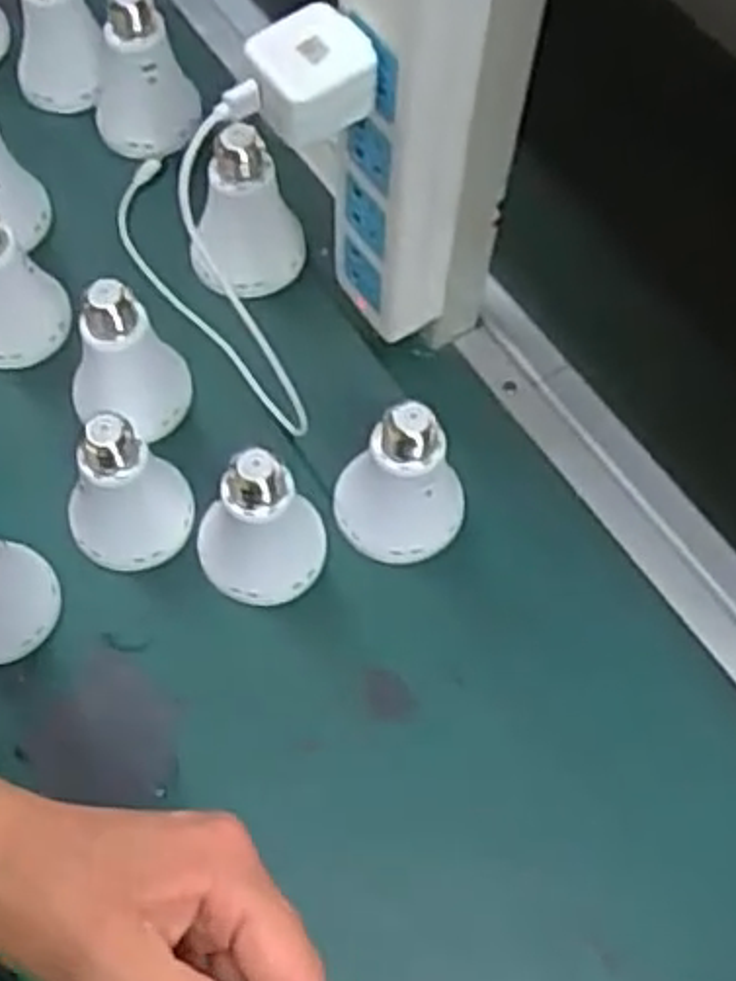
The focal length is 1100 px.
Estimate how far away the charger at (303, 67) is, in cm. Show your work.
Edges: (260, 109), (375, 49)
Real size: about 5.1 cm
Size in the image = sqrt((375 - 260)^2 + (109 - 49)^2) = 130 px
Distance from the camera = focal length * real size / size in the image = 1100 * 5.1 / 130 = 43.2 cm
